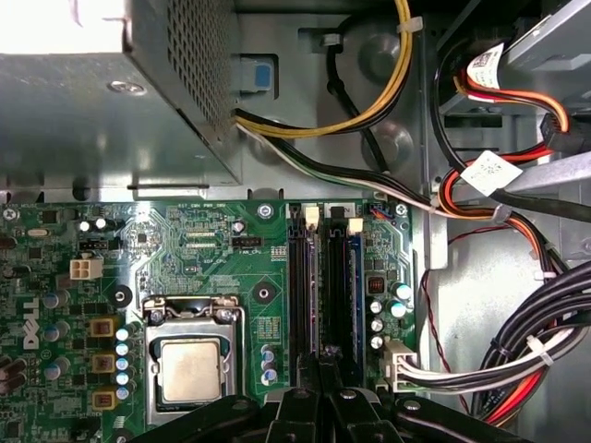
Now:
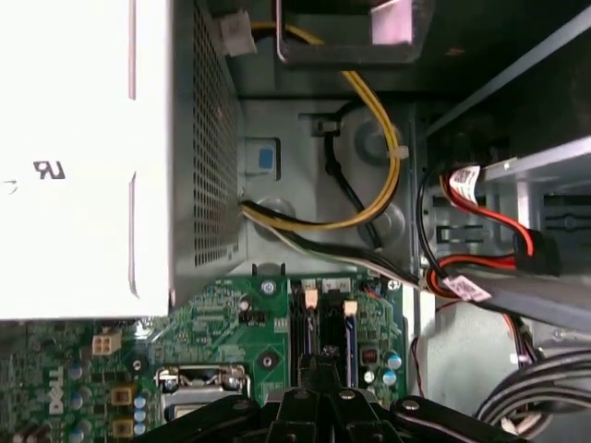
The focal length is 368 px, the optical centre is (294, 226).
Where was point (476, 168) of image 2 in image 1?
[499, 47]
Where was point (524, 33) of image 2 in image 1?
out of view
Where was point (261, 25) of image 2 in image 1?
out of view
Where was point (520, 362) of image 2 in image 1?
[545, 278]
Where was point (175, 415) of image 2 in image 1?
[162, 350]
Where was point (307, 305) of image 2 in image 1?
[308, 224]
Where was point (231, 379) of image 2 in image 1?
[223, 312]
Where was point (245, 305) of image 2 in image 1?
[239, 226]
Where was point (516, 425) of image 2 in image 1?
[544, 344]
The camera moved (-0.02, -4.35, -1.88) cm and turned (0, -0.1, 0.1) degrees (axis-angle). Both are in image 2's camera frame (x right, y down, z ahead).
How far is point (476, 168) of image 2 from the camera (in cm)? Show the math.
Match in image 1: (499, 47)
Lens distortion: small
Corrected for the turn = (499, 47) rotated by (0, 0.1, -0.1) degrees = (500, 46)
Disparity in y = 46 - 168 = -122 px
Pixels from centre = 46 - 226 = -180 px
Depth = (focal length * move down - pixels from centre * move ahead) / disparity = (368 * (-4.35) - (-180) * (-1.88)) / (-122) = (-1600.8 - 338.4) / (-122) = -1939.2 / (-122) = 15.9 cm
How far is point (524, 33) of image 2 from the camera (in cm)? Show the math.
Match in image 1: out of view, so can't triangulate
Estimated depth: about 14.7 cm
